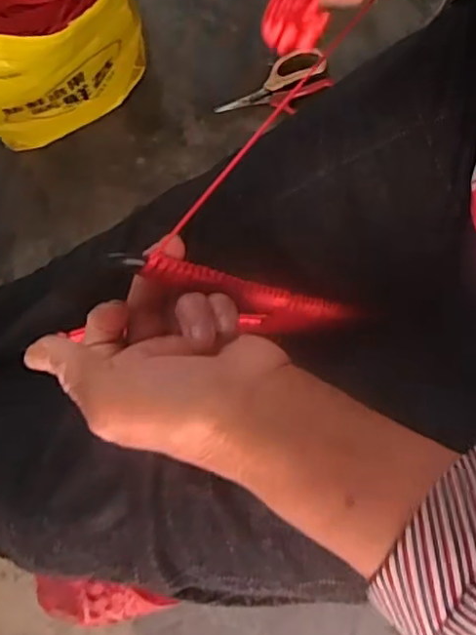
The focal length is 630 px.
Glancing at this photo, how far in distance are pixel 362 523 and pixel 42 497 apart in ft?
0.635

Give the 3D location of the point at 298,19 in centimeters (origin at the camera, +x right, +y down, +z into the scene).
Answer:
(3.1, -15.0, 29.0)

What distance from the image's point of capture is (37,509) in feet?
1.266

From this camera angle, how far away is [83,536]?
384mm

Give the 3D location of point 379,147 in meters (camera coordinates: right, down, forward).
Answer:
(0.083, -0.101, 0.351)

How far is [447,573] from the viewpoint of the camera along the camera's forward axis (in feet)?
0.896

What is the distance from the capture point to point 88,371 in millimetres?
299

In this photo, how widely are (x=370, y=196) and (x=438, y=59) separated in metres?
0.101

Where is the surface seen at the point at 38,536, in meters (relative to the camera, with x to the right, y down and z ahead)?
(-0.111, 0.116, 0.390)

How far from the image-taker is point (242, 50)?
0.722 m

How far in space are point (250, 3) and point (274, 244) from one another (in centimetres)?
46.6

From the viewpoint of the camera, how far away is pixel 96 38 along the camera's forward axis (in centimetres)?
56.5

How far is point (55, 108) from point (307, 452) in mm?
532

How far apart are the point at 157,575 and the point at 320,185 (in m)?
0.235

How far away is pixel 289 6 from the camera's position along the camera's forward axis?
0.291 metres

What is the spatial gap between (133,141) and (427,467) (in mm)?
574

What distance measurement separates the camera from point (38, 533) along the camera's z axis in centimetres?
38.9

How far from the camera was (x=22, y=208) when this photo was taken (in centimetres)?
75.5
